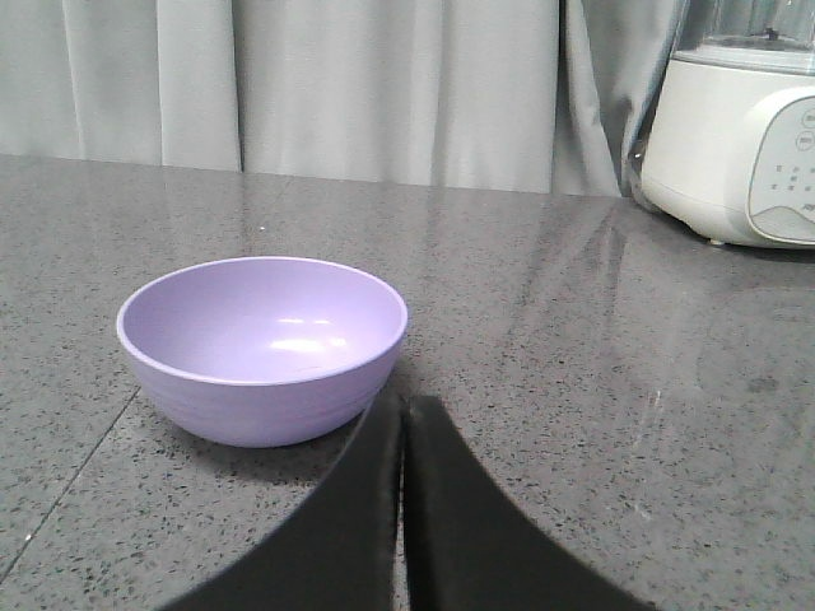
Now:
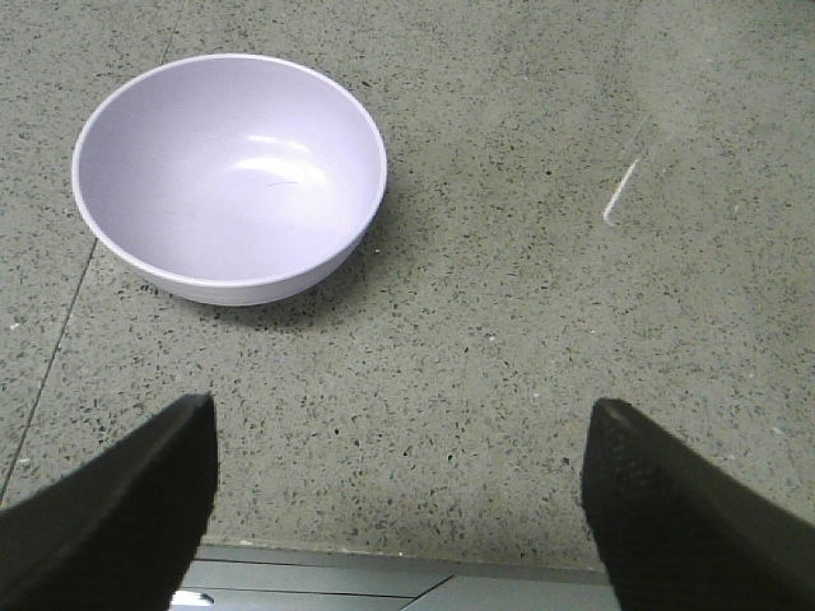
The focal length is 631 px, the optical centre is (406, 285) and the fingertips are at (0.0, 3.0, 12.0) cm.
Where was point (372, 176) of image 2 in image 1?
[392, 320]
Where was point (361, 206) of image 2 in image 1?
[383, 337]
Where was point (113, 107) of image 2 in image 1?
[163, 285]
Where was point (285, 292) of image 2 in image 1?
[313, 416]
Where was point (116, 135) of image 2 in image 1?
[162, 306]
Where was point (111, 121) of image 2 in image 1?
[159, 295]
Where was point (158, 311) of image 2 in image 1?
[172, 470]
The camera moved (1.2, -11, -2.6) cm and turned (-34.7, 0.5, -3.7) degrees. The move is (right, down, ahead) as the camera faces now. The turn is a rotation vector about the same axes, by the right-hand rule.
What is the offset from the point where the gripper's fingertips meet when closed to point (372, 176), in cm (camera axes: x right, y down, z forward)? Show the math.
Match in image 1: (392, 320)
Lens distortion: small
With the camera's turn undone = (392, 320) rotated by (34.7, -0.5, 3.7) degrees = (395, -103)
Shift in y = -103 - 176 = -279 px
Pixels from centre = -103 - 285 = -388 px
Depth = (focal length * move down - pixels from centre * move ahead) / shift = (631 * (-11) - (-388) * (-2.6)) / (-279) = (-6941 - 1008.8) / (-279) = -7949.8 / (-279) = 28.5 cm
Right of the camera = (x - centre x) * depth / focal length = (372 - 406) * 28.5 / 631 = -1.5 cm
Down from the camera = (y - centre y) * depth / focal length = (176 - 285) * 28.5 / 631 = -4.9 cm
Offset = (right, down, depth) - fingertips = (-1.5, -4.9, 28.5) - (0.0, 3.0, 12.0) = (-1.5, -7.9, 16.5) cm
If I closed now, would that point be between the fingertips? no
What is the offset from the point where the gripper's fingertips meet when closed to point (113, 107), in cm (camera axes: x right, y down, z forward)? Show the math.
Match in image 1: (163, 285)
Lens distortion: small
With the camera's turn undone = (163, 285) rotated by (34.7, -0.5, 3.7) degrees = (116, -175)
Shift in y = -175 - 107 = -282 px
Pixels from centre = -175 - 285 = -460 px
Depth = (focal length * move down - pixels from centre * move ahead) / shift = (631 * (-11) - (-460) * (-2.6)) / (-282) = (-6941 - 1196) / (-282) = -8137 / (-282) = 28.9 cm
Right of the camera: about -13.2 cm
Down from the camera: about -8.1 cm
Offset = (right, down, depth) - fingertips = (-13.2, -8.1, 28.9) - (0.0, 3.0, 12.0) = (-13.2, -11.1, 16.9) cm
If I closed now, would that point be between the fingertips? no
